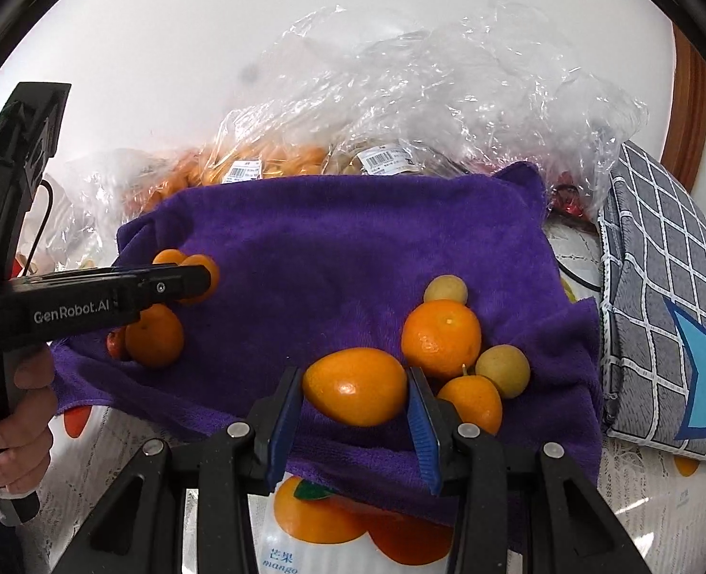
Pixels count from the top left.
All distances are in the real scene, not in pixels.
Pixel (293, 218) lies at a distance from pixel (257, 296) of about 9.1 centimeters.
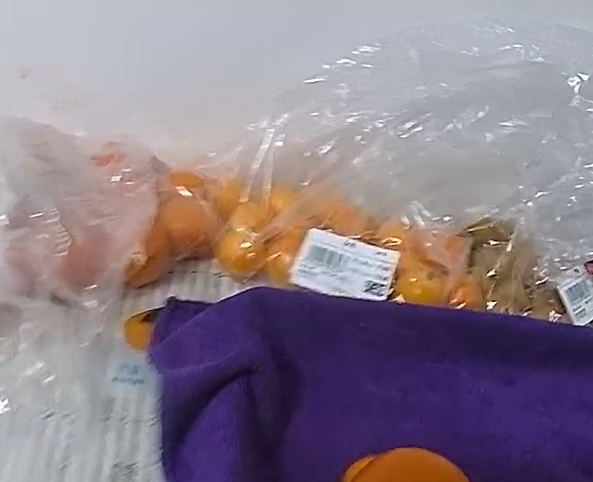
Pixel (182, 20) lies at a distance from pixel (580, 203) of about 30.1 centimeters.
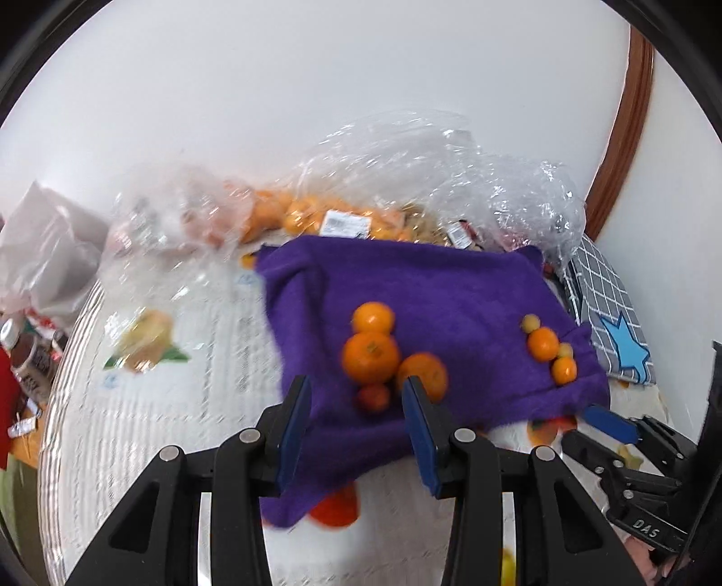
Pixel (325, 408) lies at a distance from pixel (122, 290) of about 24.2 centimeters.
